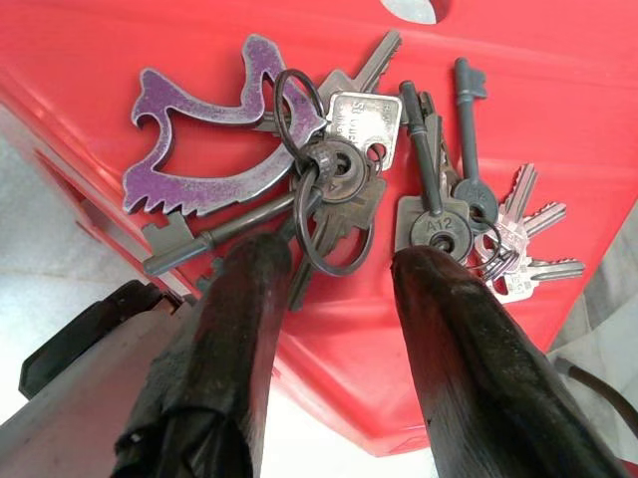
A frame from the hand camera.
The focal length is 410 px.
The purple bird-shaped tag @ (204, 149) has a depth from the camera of 0.114 metres.
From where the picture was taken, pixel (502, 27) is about 0.146 metres away.
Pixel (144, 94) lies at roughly 0.106 metres from the camera.
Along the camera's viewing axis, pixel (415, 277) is 0.092 metres out.
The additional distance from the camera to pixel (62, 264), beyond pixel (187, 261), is 0.377 metres.
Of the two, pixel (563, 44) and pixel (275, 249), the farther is pixel (563, 44).
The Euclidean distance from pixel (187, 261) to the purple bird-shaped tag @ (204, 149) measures 0.032 metres.
